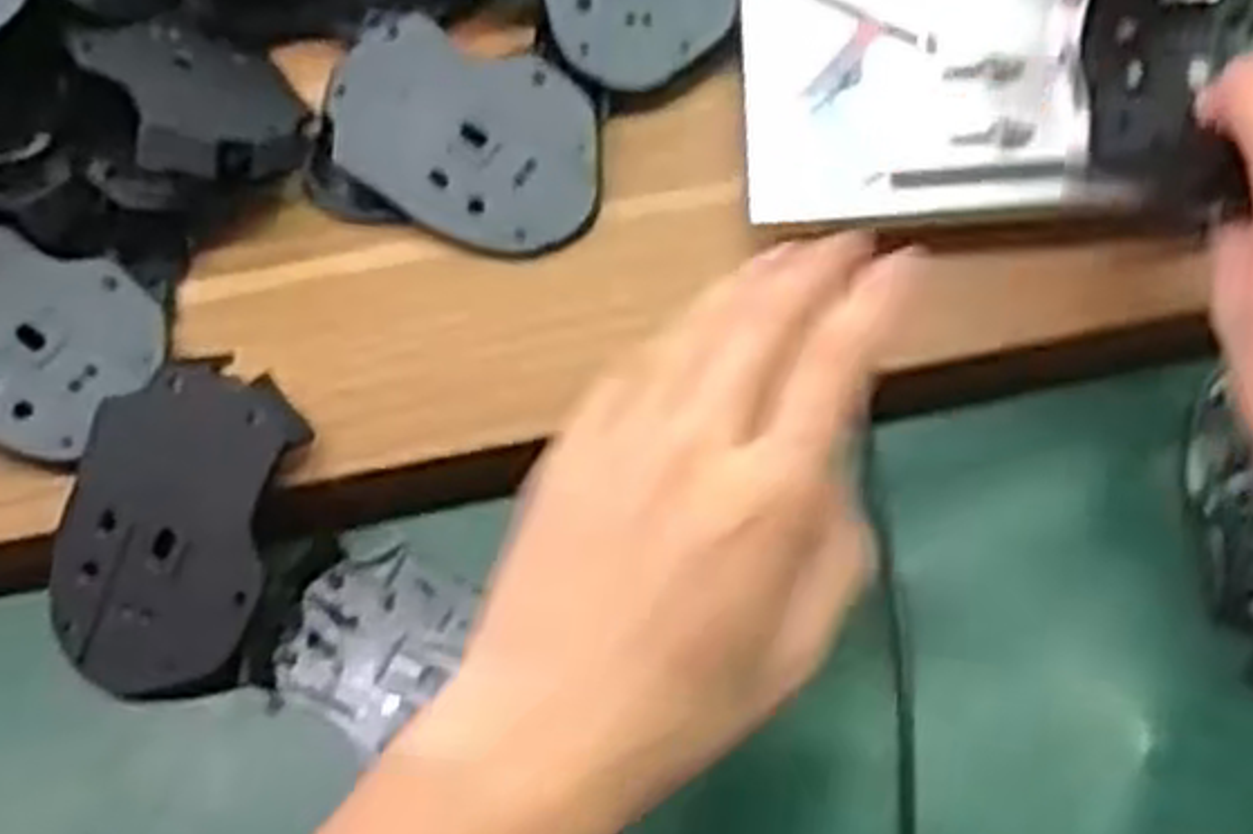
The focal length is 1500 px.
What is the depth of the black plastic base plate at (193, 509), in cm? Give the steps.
Opposite edges: (219, 366), (114, 696)
Actual span: about 11.8 cm
Span in pixels = sqrt((219 - 114)^2 + (696 - 366)^2) = 346 px
Depth = focal length * actual span / span in pixels = 1500 * 11.8 / 346 = 51.2 cm
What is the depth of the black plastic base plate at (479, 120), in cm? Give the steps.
Opposite edges: (329, 90), (600, 188)
Actual span: about 10.8 cm
Span in pixels = sqrt((600 - 329)^2 + (188 - 90)^2) = 288 px
Depth = focal length * actual span / span in pixels = 1500 * 10.8 / 288 = 56.3 cm
